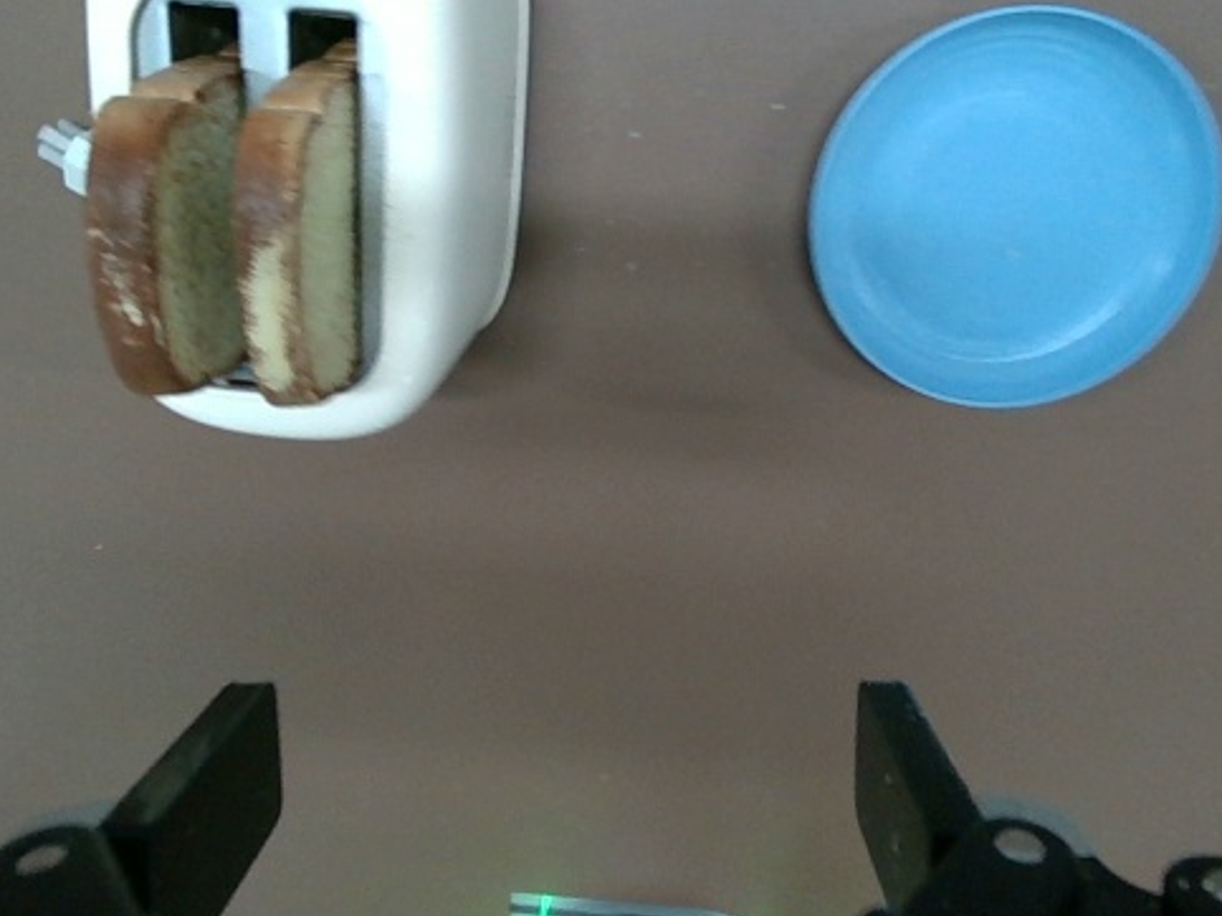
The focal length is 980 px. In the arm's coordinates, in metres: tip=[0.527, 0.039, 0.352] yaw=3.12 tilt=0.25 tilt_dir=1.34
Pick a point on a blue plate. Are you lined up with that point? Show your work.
Blue plate: at (1020, 188)
Where the gripper would land: (650, 219)
Error right in the picture ≈ 0.187 m
Error up in the picture ≈ 0.017 m
Picture right, in the arm's axes = (cos(yaw), sin(yaw)) = (cos(3.12), sin(3.12)) = (-1.000, 0.022)
Picture up, in the arm's axes = (-sin(yaw), cos(yaw)) = (-0.022, -1.000)
Move = error right · picture right + error up · picture up = 0.187 · (-1.000, 0.022) + 0.017 · (-0.022, -1.000) = (-0.187, -0.013) m
New position = tip + move = (0.527, 0.039) + (-0.187, -0.013) = (0.340, 0.026) m
Distance to move = √((-0.187)² + (-0.013)²) = 0.187 m
Lined up (within 0.02 m)? 0.187 ≥ 0.02, so no
